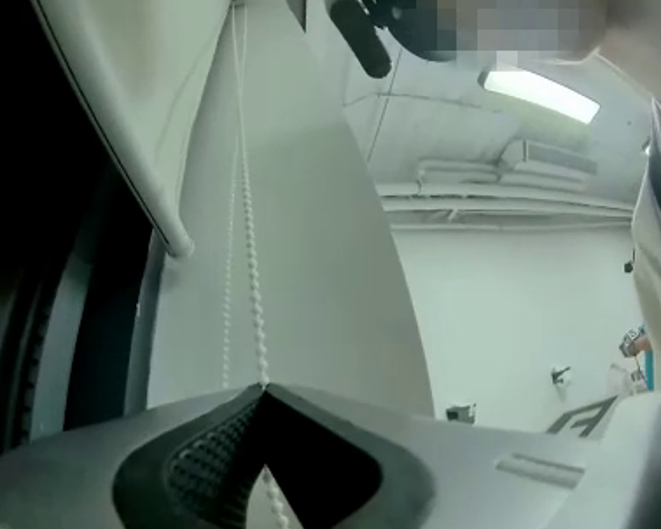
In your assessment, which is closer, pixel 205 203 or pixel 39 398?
pixel 39 398

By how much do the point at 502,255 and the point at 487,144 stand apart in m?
1.080

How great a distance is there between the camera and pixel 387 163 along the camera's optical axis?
2153 millimetres

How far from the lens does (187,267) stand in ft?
0.720

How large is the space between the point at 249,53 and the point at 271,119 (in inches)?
11.46

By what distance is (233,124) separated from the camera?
329mm

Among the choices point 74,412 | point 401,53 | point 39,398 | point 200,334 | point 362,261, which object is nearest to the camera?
point 39,398

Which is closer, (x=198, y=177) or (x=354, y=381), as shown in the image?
(x=354, y=381)

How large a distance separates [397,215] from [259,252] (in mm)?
2260

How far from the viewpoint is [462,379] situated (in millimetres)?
1936

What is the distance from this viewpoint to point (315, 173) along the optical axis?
298mm

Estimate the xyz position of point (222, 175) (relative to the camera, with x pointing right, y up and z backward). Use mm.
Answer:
(-122, 106, -280)

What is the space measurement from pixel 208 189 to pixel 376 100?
1755 millimetres

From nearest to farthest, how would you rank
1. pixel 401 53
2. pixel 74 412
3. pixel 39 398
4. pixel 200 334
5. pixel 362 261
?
1. pixel 39 398
2. pixel 74 412
3. pixel 200 334
4. pixel 362 261
5. pixel 401 53

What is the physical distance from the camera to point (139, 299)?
0.162m

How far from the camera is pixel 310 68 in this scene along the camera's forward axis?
0.435m

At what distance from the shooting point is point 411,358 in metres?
0.216

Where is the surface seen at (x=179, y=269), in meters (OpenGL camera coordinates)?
(-0.138, -0.005, -0.216)

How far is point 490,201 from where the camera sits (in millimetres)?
2332

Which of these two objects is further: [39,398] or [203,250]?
[203,250]

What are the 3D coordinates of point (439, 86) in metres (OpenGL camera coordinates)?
(0.784, 1.176, -1.585)

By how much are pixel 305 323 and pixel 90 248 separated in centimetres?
18.3

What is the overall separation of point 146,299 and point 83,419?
0.102 metres
